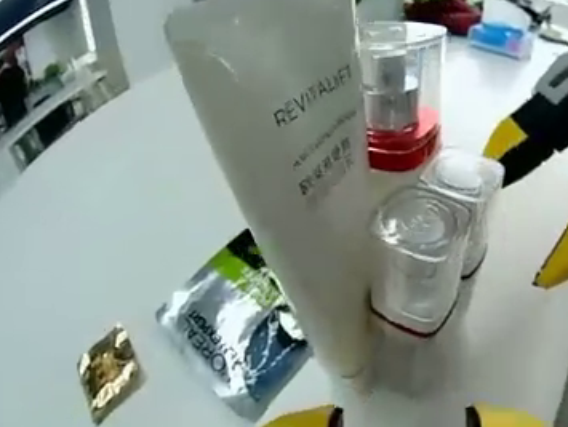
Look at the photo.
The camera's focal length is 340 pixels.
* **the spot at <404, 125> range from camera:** 4.4 inches
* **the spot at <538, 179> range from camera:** 10.3 inches
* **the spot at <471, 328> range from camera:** 6.9 inches
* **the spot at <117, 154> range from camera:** 20.7 inches
